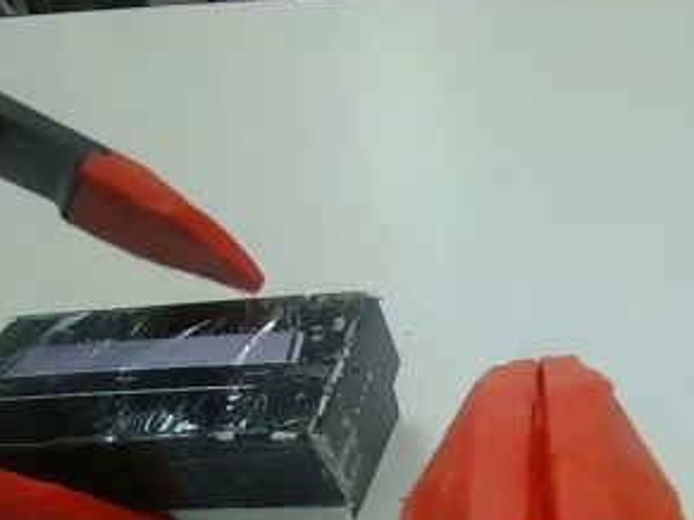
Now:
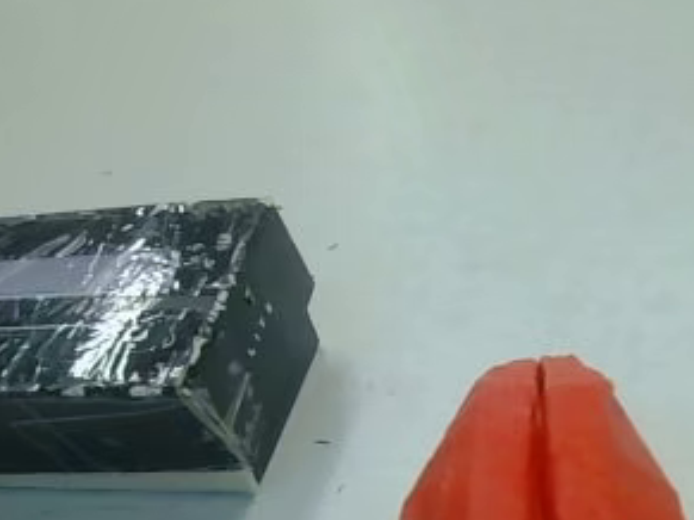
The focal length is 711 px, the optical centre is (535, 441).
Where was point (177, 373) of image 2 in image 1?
moved
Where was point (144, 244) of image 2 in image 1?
moved
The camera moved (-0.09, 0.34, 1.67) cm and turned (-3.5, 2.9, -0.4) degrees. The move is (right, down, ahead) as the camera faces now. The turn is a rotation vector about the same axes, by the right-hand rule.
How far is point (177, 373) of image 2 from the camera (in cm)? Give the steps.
In image 1: it moved, so can't triangulate
Estimated depth ≈ 12.4 cm
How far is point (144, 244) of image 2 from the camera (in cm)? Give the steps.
In image 1: it moved, so can't triangulate
Estimated depth ≈ 14.6 cm
